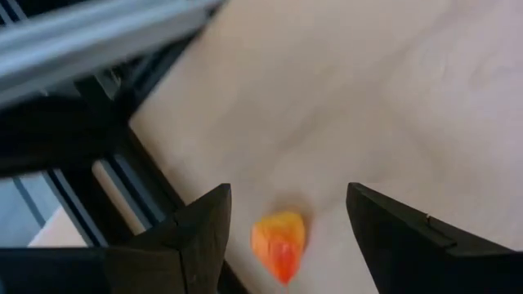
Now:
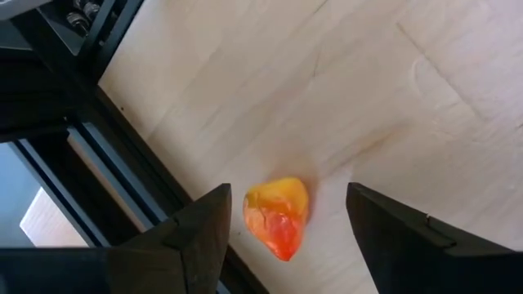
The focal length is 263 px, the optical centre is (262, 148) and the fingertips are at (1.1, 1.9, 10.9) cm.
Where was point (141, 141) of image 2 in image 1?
[160, 172]
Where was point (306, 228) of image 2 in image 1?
[303, 256]
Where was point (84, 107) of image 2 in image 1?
[117, 142]
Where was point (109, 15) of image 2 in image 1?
[146, 69]
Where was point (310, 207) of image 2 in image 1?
[307, 238]
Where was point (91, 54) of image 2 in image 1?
[127, 100]
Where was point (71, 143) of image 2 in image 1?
[98, 171]
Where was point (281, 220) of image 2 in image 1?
[282, 248]
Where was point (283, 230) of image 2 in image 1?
[284, 257]
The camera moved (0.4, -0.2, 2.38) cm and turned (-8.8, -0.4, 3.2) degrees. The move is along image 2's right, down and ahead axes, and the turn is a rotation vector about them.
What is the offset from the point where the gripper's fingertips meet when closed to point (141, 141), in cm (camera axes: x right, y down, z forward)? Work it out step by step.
Same point in image 1: (160, 172)
Lens distortion: small
With the camera's turn undone = (160, 172) rotated by (8.8, 0.4, -3.2) degrees = (163, 137)
Shift in x = 163 - 141 = 22 px
Pixels from centre = 163 - 262 = -99 px
Depth = (focal length * move right - pixels from centre * move ahead) / shift = (263 * 0.4 - (-99) * 2.38) / 22 = (105.2 - (-235.62)) / 22 = 340.82 / 22 = 15.5 cm
Right of the camera = (x - centre x) * depth / focal length = (141 - 262) * 15.5 / 263 = -7.1 cm
Down from the camera = (y - centre y) * depth / focal length = (141 - 148) * 15.5 / 263 = -0.4 cm
From the fingertips = (right, down, depth) - fingertips = (-7.1, -0.4, 15.5) - (1.1, 1.9, 10.9) = (-8.2, -2.3, 4.6) cm
If I closed now, would that point be between the fingertips? no
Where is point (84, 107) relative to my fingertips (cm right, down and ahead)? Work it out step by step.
Same point in image 1: (117, 142)
Lens distortion: small
With the camera's turn undone = (117, 142) rotated by (8.8, 0.4, -3.2) degrees = (116, 109)
Shift in x = 116 - 84 = 32 px
Pixels from centre = 116 - 262 = -146 px
Depth = (focal length * move right - pixels from centre * move ahead) / shift = (263 * 0.4 - (-146) * 2.38) / 32 = (105.2 - (-347.48)) / 32 = 452.68 / 32 = 14.1 cm
Right of the camera ~ -9.7 cm
Down from the camera ~ -2.2 cm
From the fingertips = (right, down, depth) - fingertips = (-9.7, -2.2, 14.1) - (1.1, 1.9, 10.9) = (-10.8, -4.1, 3.2) cm
If I closed now, would that point be between the fingertips? no
